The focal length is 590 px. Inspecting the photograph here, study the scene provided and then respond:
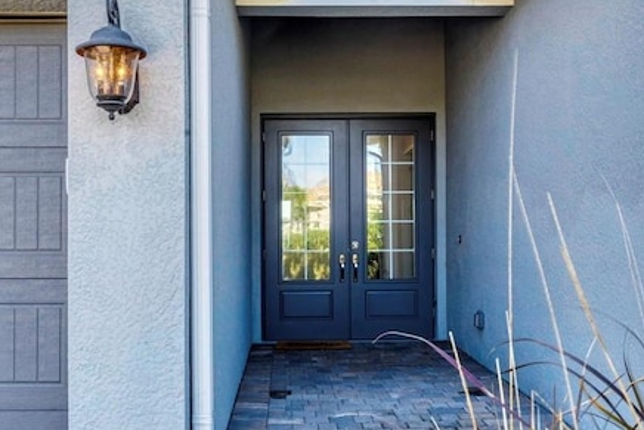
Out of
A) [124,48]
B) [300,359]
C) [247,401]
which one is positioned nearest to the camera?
[124,48]

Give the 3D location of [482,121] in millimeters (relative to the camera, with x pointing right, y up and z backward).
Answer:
(1467, 850, -5483)

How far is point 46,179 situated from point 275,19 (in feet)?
15.4

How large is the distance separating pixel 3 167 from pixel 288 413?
99.4 inches

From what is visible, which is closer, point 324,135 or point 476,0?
point 476,0

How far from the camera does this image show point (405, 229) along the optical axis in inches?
272

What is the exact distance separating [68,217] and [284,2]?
311 cm

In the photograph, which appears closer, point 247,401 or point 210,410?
point 210,410

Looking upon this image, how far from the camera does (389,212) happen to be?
6893 millimetres

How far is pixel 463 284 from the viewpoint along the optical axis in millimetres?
6103

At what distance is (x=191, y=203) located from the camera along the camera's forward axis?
2.43m

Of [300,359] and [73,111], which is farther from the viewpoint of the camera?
[300,359]

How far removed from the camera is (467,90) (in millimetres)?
5972

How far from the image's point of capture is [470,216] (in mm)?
5821

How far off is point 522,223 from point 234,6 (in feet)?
8.96

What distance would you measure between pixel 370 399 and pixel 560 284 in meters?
1.63

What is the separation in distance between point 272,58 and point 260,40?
9.2 inches

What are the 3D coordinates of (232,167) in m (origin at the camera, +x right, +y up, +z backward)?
(-0.67, 0.35, -4.39)

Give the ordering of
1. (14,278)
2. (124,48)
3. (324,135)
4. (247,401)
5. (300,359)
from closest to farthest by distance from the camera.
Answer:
(124,48) → (14,278) → (247,401) → (300,359) → (324,135)

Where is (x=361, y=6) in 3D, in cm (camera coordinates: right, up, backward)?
(32, 170, -489)

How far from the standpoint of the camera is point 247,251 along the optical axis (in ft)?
19.4

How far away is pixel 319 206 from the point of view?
684 centimetres

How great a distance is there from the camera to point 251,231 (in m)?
6.44
